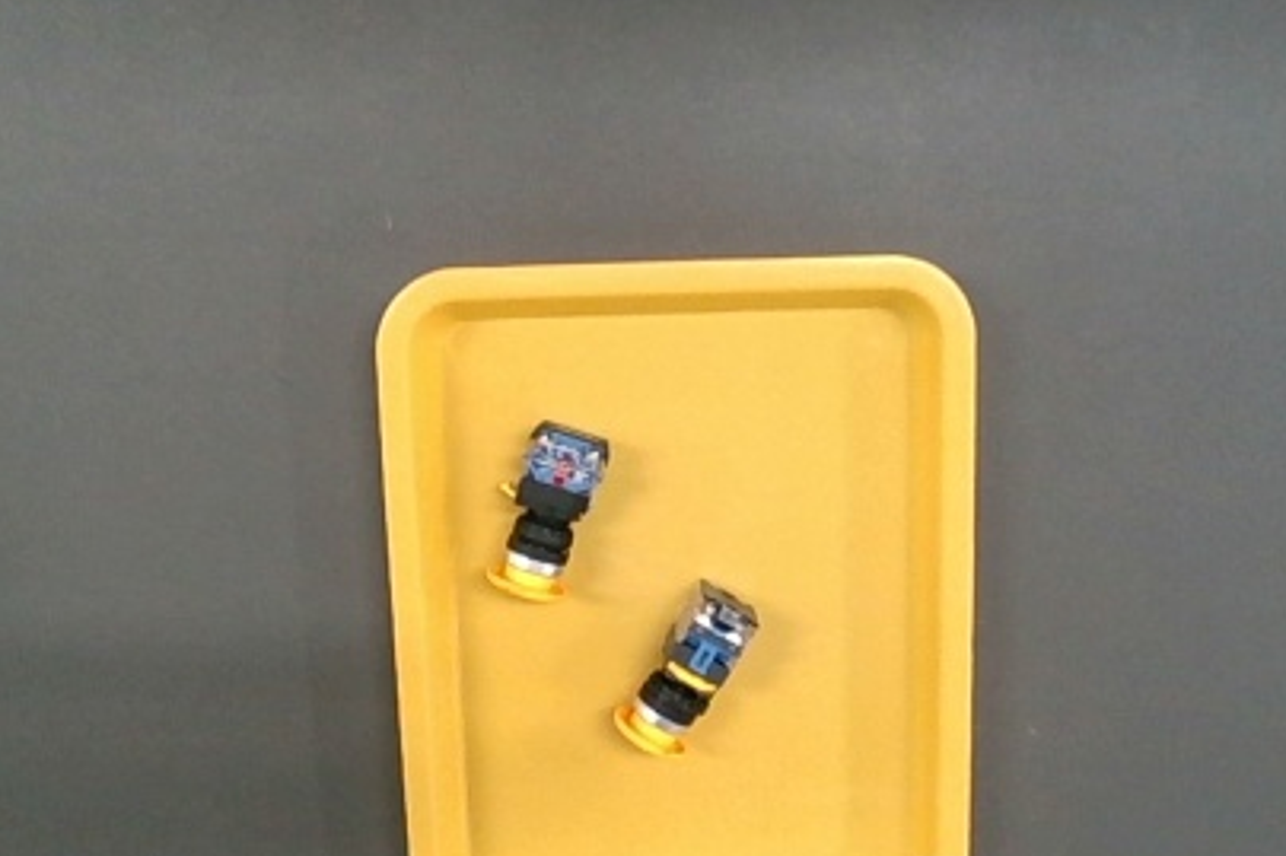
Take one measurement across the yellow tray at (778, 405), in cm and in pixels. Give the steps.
Physical span ≈ 26.3 cm
Opposite edges: (396, 610), (969, 610)
Span in the image = 969 − 396 = 573 px
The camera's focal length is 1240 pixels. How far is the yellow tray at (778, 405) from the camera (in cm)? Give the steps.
Depth = focal length × physical span / span in the image = 1240 × 26.3 / 573 = 56.9 cm
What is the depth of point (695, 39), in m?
0.552
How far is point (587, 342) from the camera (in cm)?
57.2
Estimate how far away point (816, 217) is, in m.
0.562
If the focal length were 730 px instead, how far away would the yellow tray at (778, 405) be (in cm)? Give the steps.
Depth = focal length × physical span / span in the image = 730 × 26.3 / 573 = 33.5 cm
